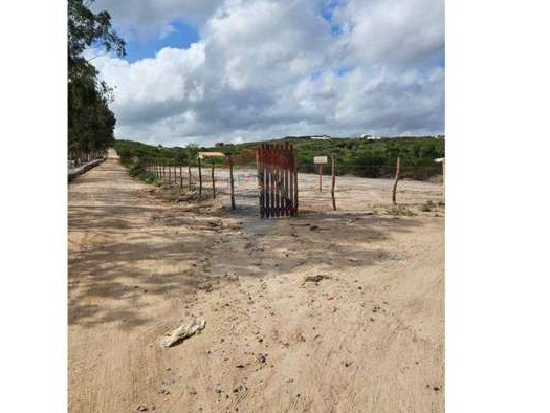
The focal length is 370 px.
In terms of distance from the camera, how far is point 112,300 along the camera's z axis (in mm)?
2732

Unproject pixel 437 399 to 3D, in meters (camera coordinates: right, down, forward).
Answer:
(0.67, 0.80, 1.60)

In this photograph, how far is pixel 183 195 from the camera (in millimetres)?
10422

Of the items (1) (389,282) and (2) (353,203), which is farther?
(2) (353,203)

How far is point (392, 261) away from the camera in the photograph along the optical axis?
11.9 ft

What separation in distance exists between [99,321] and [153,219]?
4.21 m

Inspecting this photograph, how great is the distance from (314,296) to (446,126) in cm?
191

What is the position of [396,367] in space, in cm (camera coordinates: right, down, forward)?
(58, 77, 183)

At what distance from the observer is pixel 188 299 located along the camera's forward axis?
2.74 m

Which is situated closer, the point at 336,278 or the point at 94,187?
the point at 336,278

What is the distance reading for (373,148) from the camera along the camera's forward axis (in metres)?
27.4

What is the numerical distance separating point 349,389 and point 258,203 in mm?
6425

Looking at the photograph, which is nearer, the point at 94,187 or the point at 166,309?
the point at 166,309

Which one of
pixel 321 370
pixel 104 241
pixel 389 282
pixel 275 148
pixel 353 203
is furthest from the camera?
pixel 353 203

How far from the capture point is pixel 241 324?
2.31m

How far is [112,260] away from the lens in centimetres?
377

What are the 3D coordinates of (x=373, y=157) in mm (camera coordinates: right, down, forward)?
(5442, -2706, 20895)

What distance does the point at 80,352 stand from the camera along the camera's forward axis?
78.3 inches

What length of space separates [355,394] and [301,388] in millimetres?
235

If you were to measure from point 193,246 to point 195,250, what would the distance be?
16 cm

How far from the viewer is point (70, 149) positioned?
18.5m

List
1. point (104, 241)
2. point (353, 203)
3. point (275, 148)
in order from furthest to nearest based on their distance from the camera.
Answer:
1. point (353, 203)
2. point (275, 148)
3. point (104, 241)

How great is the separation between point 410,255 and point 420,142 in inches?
804
